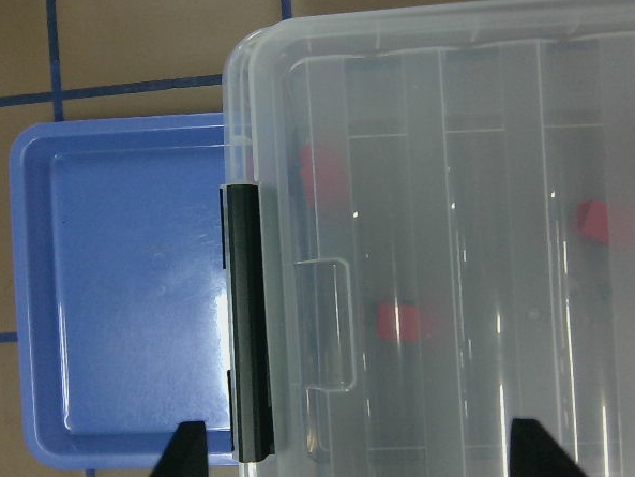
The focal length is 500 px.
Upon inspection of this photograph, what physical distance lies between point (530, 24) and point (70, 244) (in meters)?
0.45

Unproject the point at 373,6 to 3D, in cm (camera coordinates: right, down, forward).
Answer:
(5.5, -23.0, 49.5)

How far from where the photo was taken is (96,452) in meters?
0.48

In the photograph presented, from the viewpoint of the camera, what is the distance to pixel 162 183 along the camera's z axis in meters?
0.50

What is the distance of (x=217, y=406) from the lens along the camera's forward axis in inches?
19.41

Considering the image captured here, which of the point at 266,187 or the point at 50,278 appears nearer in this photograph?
the point at 266,187

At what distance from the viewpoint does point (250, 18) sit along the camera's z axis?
0.50m

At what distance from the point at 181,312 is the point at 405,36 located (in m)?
0.33

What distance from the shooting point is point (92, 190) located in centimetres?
50.1

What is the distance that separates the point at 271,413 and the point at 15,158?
35.9 centimetres

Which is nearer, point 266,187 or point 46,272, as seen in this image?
point 266,187

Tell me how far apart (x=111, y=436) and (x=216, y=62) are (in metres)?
0.39

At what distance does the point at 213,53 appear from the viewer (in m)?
0.50

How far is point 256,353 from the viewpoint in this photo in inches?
12.48

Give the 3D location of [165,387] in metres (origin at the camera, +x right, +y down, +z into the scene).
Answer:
(-0.152, 0.149, 0.496)

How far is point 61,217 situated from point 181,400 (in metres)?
0.22

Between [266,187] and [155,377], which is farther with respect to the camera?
[155,377]

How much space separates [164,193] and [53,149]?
4.55 inches

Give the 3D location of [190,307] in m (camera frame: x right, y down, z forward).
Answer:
(-0.127, 0.068, 0.494)

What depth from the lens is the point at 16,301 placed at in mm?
482

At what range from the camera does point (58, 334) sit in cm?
50.1
